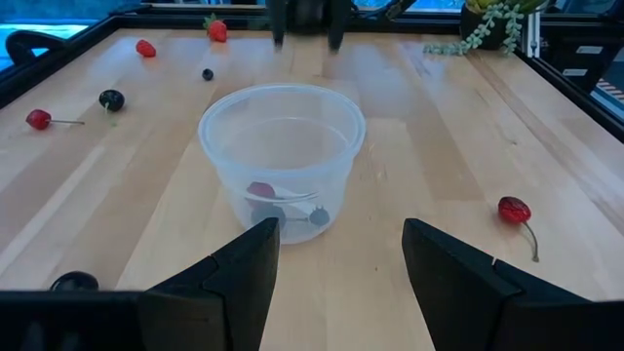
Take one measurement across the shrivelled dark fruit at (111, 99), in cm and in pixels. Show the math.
Real size: about 2.5 cm
Edge pixels: (104, 92), (120, 108)
Size in pixels = sqrt((120 - 104)^2 + (108 - 92)^2) = 23 px
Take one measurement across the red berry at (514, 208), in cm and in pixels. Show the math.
Real size: about 1.9 cm
Edge pixels: (508, 222), (519, 200)
Size in pixels = sqrt((519 - 508)^2 + (222 - 200)^2) = 25 px
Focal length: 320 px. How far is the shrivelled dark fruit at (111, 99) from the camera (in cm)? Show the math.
Distance from the camera = focal length * real size / size in pixels = 320 * 2.5 / 23 = 34.8 cm
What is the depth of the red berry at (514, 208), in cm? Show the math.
Distance from the camera = focal length * real size / size in pixels = 320 * 1.9 / 25 = 24.3 cm
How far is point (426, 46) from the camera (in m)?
0.537
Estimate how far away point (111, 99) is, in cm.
36.1
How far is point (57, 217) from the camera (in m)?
0.248
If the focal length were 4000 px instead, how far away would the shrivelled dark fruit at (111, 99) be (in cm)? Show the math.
Distance from the camera = focal length * real size / size in pixels = 4000 * 2.5 / 23 = 434.8 cm
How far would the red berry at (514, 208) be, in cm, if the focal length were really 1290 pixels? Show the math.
Distance from the camera = focal length * real size / size in pixels = 1290 * 1.9 / 25 = 98.0 cm
